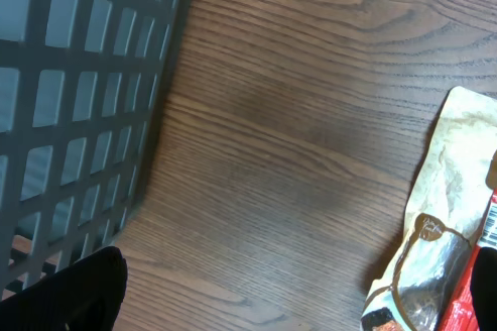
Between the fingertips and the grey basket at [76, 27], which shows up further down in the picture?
the fingertips
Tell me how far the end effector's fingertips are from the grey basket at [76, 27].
13.4 centimetres
